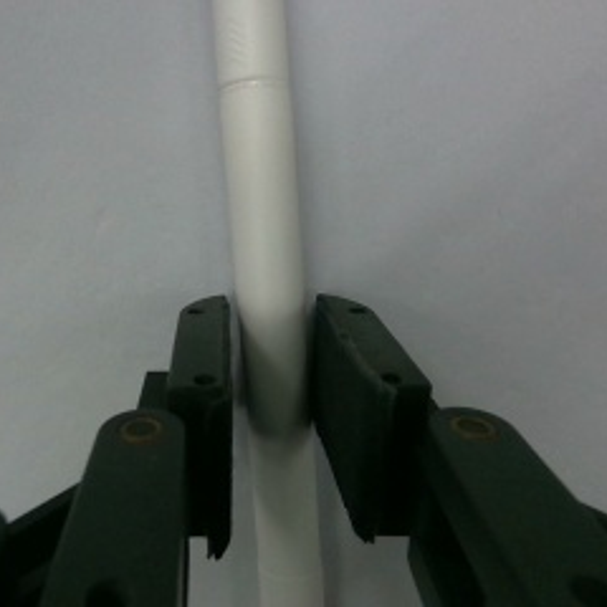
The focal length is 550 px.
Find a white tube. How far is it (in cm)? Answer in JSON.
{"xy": [251, 34], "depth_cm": 9.7}
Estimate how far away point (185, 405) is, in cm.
7.1
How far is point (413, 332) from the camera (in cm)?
11.1
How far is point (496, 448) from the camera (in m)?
0.06
